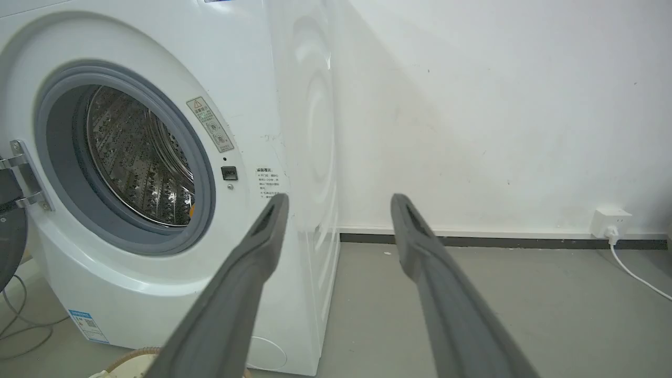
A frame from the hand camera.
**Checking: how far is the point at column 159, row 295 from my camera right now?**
19.8 inches or so.

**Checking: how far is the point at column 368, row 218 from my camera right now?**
37.4 inches or so.

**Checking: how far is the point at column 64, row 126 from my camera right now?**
17.4 inches or so.

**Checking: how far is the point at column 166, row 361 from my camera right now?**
2.1 inches or so.

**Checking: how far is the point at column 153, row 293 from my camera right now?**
19.9 inches or so.

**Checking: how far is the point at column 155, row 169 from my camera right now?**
25.4 inches or so.

